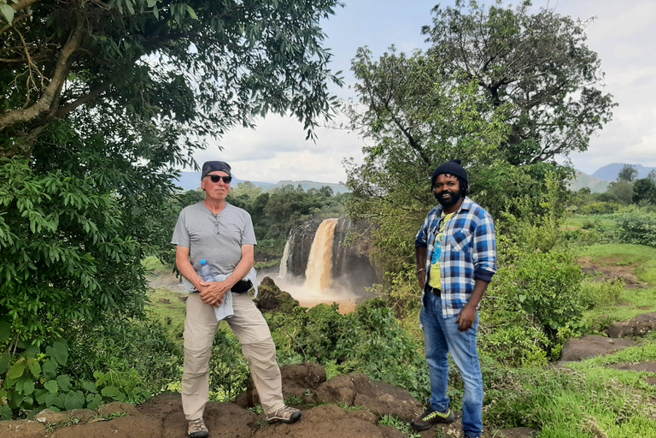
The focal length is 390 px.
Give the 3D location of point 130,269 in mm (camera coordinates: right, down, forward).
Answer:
(-2149, 543, 4285)

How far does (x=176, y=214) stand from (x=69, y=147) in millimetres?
1366

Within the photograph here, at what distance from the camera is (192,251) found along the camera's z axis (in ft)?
9.31

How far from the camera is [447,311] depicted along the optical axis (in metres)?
2.72

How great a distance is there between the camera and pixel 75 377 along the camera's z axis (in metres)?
3.87

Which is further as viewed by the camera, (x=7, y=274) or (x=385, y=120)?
(x=385, y=120)

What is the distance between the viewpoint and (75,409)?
10.3ft

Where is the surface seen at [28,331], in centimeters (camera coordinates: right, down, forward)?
(-262, 98, 346)

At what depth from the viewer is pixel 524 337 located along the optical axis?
5422 mm

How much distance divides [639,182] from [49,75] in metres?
39.0

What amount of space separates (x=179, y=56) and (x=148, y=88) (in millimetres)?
913

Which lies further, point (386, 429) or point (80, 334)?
point (80, 334)

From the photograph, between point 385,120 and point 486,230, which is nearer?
point 486,230

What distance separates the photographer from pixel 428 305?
2.96m

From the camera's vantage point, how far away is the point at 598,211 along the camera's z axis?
3070 cm

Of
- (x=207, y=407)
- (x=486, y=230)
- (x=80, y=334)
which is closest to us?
(x=486, y=230)

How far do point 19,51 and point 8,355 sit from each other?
115 inches

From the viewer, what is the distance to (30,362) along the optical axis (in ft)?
10.7

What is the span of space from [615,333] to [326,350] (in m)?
4.95

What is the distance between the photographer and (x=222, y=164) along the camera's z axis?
9.63 ft

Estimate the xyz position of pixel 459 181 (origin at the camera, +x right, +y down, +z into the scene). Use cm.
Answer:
(94, -27, 281)

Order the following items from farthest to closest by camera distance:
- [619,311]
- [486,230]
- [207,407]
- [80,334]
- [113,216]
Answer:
[619,311] > [80,334] > [113,216] > [207,407] > [486,230]

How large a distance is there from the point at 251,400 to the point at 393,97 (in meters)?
7.97
